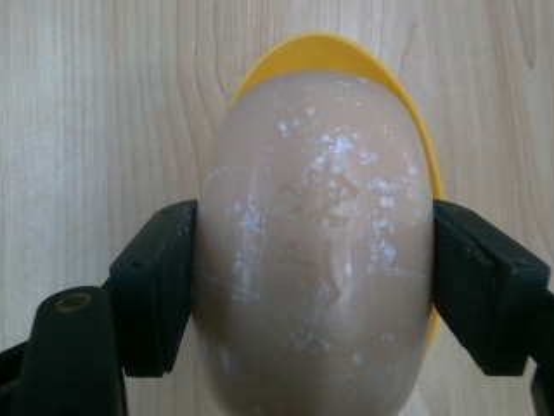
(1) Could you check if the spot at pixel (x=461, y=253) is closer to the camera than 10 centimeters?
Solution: yes
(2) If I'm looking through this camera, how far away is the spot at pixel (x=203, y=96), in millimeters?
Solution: 181 millimeters
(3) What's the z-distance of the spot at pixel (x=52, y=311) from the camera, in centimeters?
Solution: 6.3 centimeters
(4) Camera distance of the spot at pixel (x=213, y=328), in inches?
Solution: 2.9 inches
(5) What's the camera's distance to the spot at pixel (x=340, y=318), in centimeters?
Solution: 6.6 centimeters
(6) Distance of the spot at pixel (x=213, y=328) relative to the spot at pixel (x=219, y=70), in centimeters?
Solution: 14.2 centimeters
